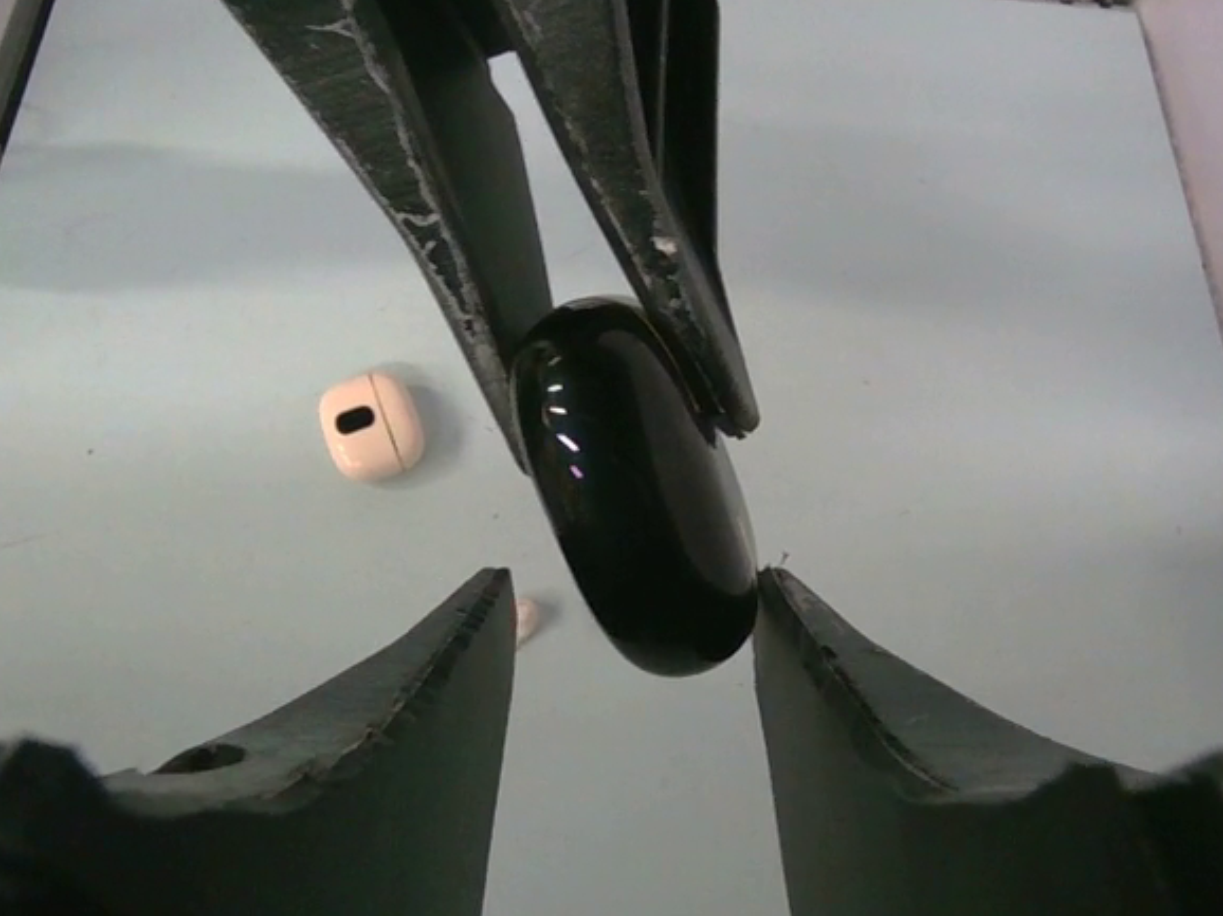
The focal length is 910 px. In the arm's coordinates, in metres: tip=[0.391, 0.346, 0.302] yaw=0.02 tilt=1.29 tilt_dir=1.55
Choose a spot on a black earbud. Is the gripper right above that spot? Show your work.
Black earbud: at (631, 470)
Where the gripper would land: (633, 588)
Gap right in the image ≈ -0.006 m
Gap up in the image ≈ 0.003 m
Image right, in the arm's axes = (cos(yaw), sin(yaw)) = (cos(0.02), sin(0.02)) = (1.000, 0.020)
Image up, in the arm's axes = (-sin(yaw), cos(yaw)) = (-0.020, 1.000)
Move = gap right · image right + gap up · image up = -0.006 · (1.000, 0.020) + 0.003 · (-0.020, 1.000) = (-0.006, 0.003) m
Goal = tip + move = (0.391, 0.346) + (-0.006, 0.003) = (0.385, 0.349) m
Length of the move = √((-0.006)² + 0.003²) = 0.007 m
Lined up (within 0.02 m)? 0.007 < 0.02, so yes
